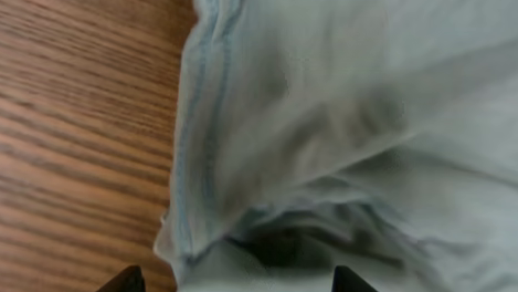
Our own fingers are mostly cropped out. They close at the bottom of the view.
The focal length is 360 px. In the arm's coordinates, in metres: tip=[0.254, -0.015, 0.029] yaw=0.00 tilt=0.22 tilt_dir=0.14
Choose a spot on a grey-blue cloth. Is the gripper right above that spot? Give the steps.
Grey-blue cloth: pixel (384, 146)
Going straight down, the gripper lands at: (216, 208)
Error right in the picture: about 0.064 m
Error up in the picture: about 0.018 m
Picture right, in the arm's axes = (cos(yaw), sin(yaw)) = (cos(0.00), sin(0.00)) = (1.000, 0.000)
Picture up, in the arm's axes = (-sin(yaw), cos(yaw)) = (0.000, 1.000)
Move = error right * picture right + error up * picture up = 0.064 * (1.000, 0.000) + 0.018 * (0.000, 1.000) = (0.064, 0.018) m
Goal = tip + move = (0.254, -0.015) + (0.064, 0.018) = (0.318, 0.003) m
Distance to move = sqrt(0.064^2 + 0.018^2) = 0.066 m
Lined up (within 0.02 m)? 0.066 >= 0.02, so no
